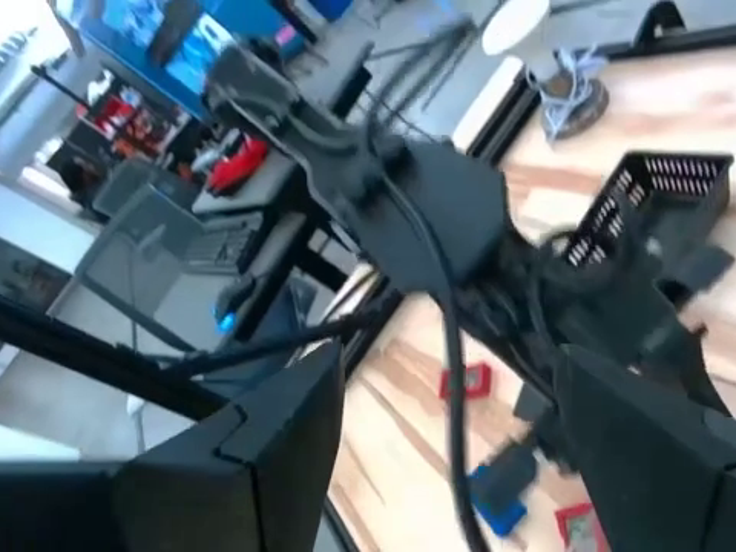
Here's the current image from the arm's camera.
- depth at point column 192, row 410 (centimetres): 67.2
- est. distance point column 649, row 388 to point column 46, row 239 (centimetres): 560.9
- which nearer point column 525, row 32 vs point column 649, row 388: point column 649, row 388
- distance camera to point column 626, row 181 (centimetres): 51.3
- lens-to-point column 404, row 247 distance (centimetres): 22.0
